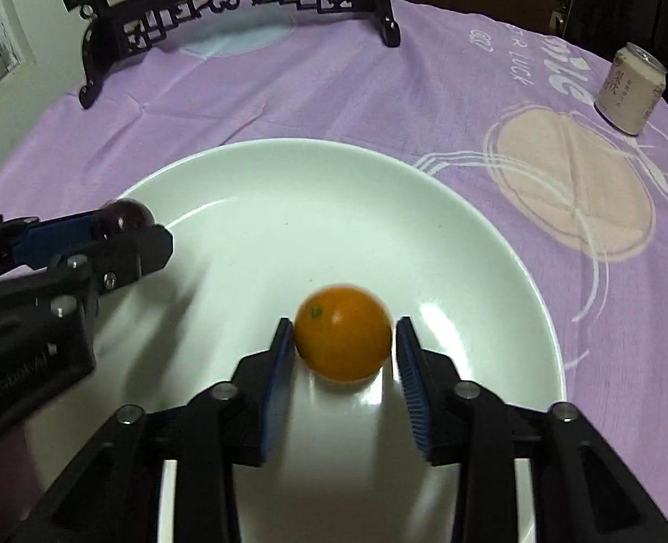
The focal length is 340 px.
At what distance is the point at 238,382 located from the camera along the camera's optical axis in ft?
0.281

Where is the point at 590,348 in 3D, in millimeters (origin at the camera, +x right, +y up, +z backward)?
(142, -47, -144)

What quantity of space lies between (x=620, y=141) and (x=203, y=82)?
42.3cm

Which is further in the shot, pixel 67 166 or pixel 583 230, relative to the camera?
pixel 67 166

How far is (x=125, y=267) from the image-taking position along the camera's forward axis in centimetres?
9.7

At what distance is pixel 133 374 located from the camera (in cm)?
14.5

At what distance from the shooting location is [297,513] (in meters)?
0.117

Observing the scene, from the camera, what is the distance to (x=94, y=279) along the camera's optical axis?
83mm

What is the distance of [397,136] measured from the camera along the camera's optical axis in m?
0.222

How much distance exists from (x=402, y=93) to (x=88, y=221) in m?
0.249

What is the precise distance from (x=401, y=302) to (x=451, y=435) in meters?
0.094

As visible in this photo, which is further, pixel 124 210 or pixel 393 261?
pixel 393 261

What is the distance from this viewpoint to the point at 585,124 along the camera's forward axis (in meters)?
0.231

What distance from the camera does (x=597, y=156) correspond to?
0.208 meters

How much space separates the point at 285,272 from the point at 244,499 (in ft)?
0.370

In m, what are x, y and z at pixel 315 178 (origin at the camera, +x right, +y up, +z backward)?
(-0.010, 0.049, -0.175)

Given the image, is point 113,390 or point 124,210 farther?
point 113,390

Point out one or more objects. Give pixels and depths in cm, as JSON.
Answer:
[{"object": "small orange fruit", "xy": [343, 342], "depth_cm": 10.1}, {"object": "cherry", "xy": [125, 213], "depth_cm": 11.4}, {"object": "plate", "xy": [297, 191], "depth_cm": 17.8}]
